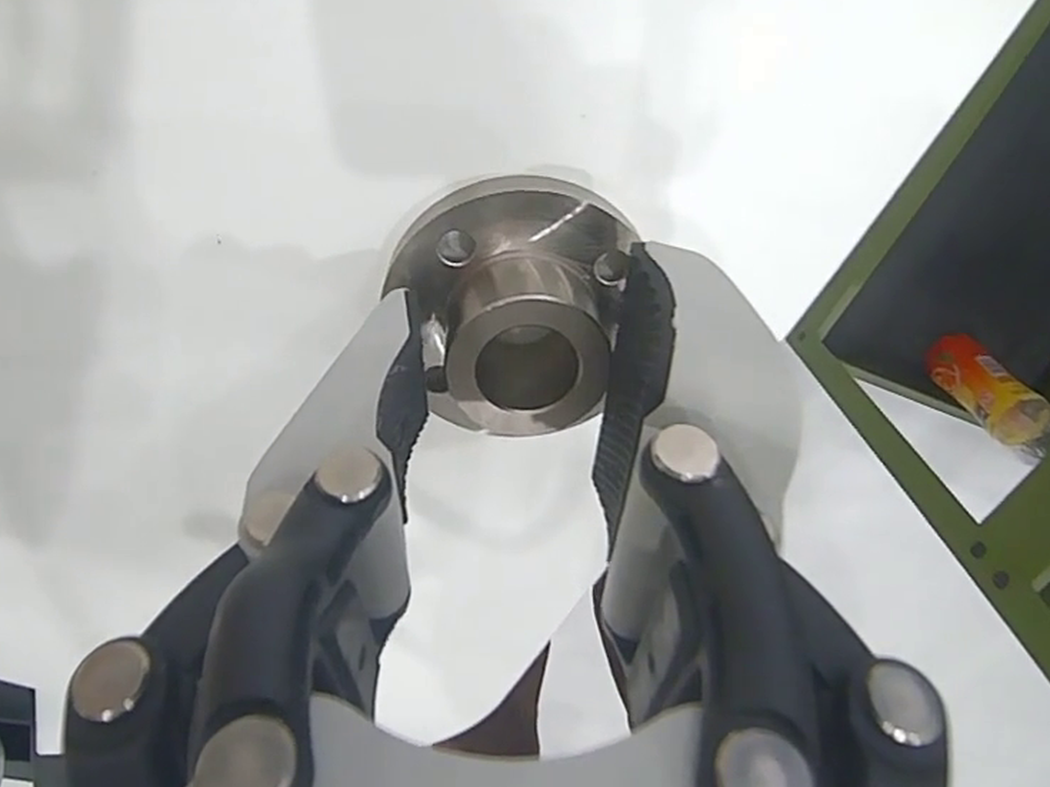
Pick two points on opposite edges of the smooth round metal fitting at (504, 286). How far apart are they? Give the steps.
Real size: about 4.6 cm
Edge pixels: (476, 428), (526, 178)
Size in pixels = sqrt((526 - 476)^2 + (428 - 178)^2) = 255 px
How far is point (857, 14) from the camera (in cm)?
11.6
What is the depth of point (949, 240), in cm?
70.2
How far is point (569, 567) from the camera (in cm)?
17.9
